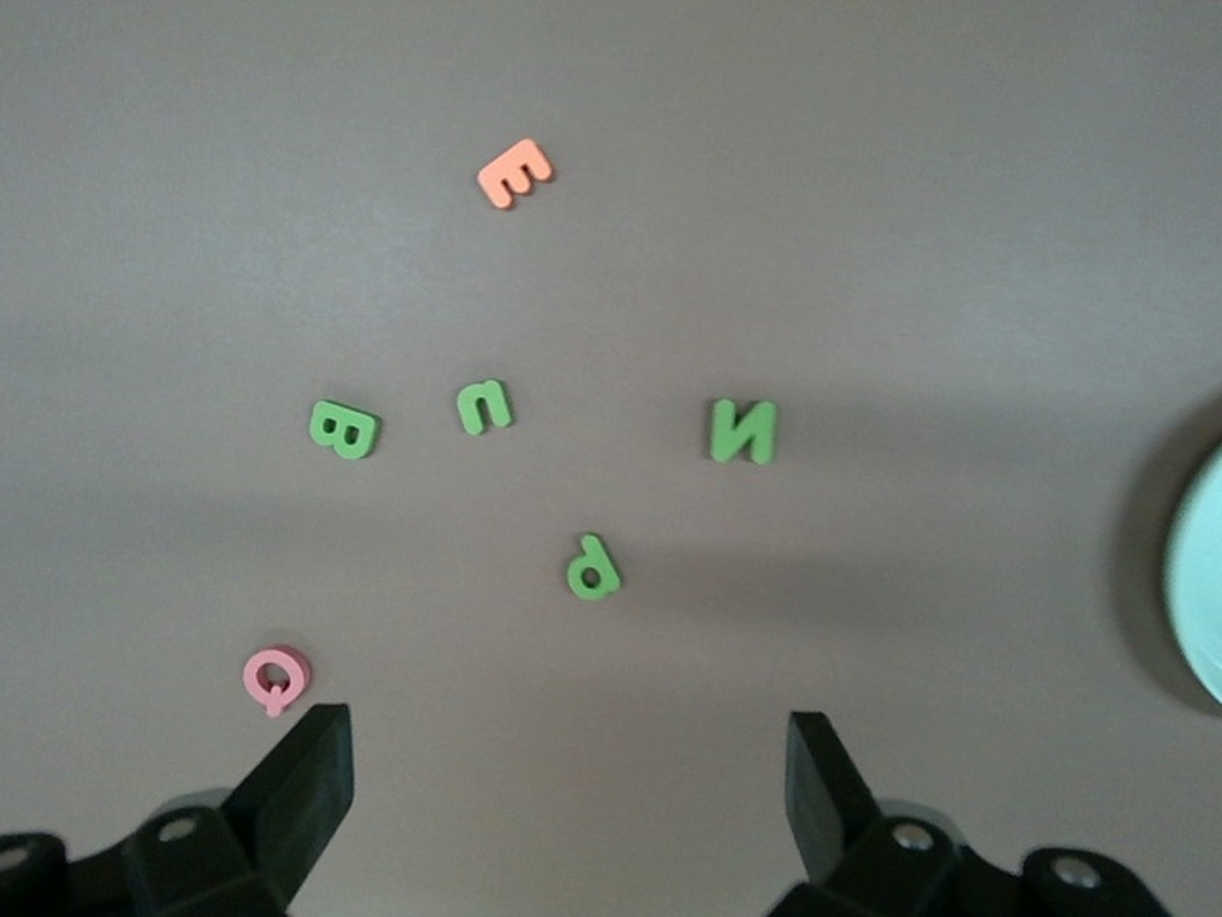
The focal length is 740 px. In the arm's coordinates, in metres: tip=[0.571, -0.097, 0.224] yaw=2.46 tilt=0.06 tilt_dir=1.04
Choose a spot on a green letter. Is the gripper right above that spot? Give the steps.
Green letter: at (757, 428)
Spot straight below the gripper: (593, 521)
Offset right in the image ≈ 0.083 m
Offset up in the image ≈ 0.048 m
Image right, in the arm's axes = (cos(yaw), sin(yaw)) = (cos(2.46), sin(2.46)) = (-0.777, 0.630)
Image up, in the arm's axes = (-sin(yaw), cos(yaw)) = (-0.630, -0.777)
Move = offset right × image right + offset up × image up = 0.083 × (-0.777, 0.630) + 0.048 × (-0.630, -0.777) = (-0.095, 0.015) m
New position = tip + move = (0.571, -0.097) + (-0.095, 0.015) = (0.476, -0.082) m
Distance to move = √((-0.095)² + 0.015²) = 0.096 m
Lined up (within 0.02 m)? 0.096 ≥ 0.02, so no
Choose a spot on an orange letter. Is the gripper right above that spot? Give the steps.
Orange letter: at (524, 163)
Spot straight below the gripper: (593, 521)
Offset right in the image ≈ -0.029 m
Offset up in the image ≈ 0.177 m
Image right, in the arm's axes = (cos(yaw), sin(yaw)) = (cos(2.46), sin(2.46)) = (-0.777, 0.630)
Image up, in the arm's axes = (-sin(yaw), cos(yaw)) = (-0.630, -0.777)
Move = offset right × image right + offset up × image up = -0.029 × (-0.777, 0.630) + 0.177 × (-0.630, -0.777) = (-0.089, -0.156) m
New position = tip + move = (0.571, -0.097) + (-0.089, -0.156) = (0.482, -0.253) m
Distance to move = √((-0.089)² + (-0.156)²) = 0.180 m
Lined up (within 0.02 m)? 0.180 ≥ 0.02, so no
